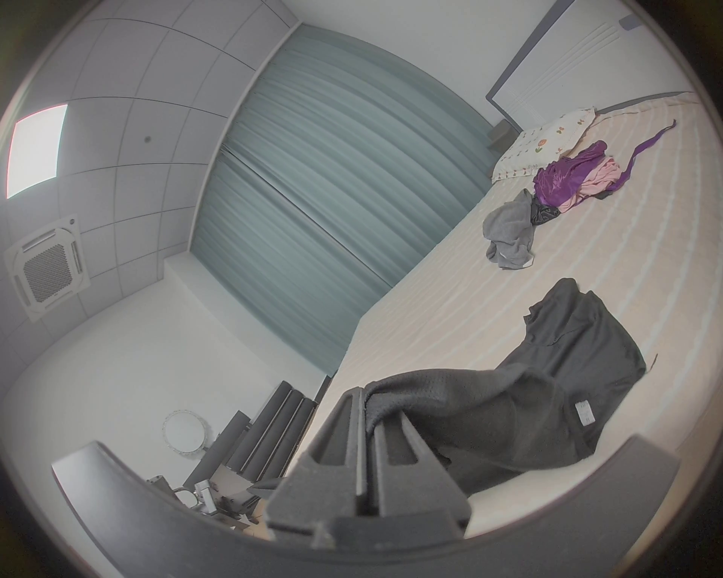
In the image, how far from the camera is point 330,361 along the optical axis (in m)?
2.543

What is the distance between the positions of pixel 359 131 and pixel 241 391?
308.2cm

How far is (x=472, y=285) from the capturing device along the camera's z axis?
60.1 cm

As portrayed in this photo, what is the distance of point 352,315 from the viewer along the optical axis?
6.991 ft

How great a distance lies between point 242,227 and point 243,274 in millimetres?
614

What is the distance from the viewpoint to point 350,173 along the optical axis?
1552 millimetres

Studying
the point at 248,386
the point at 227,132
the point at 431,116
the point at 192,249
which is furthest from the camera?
the point at 192,249

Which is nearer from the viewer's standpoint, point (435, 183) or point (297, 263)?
point (435, 183)

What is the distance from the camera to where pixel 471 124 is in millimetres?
1168

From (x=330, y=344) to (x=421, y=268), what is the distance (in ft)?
5.315

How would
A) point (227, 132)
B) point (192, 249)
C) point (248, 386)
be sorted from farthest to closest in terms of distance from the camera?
point (192, 249), point (248, 386), point (227, 132)

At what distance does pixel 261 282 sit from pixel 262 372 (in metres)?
1.182

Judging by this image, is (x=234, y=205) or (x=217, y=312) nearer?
(x=234, y=205)

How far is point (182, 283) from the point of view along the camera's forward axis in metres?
2.050

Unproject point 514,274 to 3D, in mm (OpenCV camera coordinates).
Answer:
(418, -41, 445)

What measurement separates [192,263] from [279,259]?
5.253ft

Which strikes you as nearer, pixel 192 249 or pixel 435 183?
pixel 435 183

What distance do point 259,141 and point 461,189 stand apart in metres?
2.011

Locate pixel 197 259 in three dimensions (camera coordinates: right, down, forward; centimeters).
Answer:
(-247.2, -44.7, 240.2)

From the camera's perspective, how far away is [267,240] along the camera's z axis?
200.0cm

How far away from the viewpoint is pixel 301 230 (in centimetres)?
186.3

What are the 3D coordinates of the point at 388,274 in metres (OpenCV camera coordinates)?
(0.261, -0.141, 1.849)

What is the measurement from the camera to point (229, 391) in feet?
6.383
